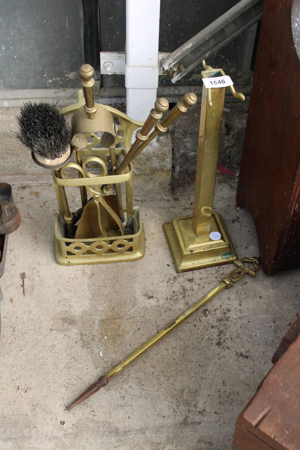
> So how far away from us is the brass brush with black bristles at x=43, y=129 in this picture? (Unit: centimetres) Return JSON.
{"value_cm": 122.5}
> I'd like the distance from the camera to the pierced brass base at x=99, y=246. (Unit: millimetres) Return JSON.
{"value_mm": 1472}
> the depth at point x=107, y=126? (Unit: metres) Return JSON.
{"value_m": 1.254}
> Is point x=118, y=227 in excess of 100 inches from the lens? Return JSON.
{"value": false}
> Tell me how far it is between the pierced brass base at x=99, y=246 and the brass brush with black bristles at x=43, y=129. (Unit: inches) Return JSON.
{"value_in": 13.7}
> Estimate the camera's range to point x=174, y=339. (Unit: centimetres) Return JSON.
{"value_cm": 136.6}
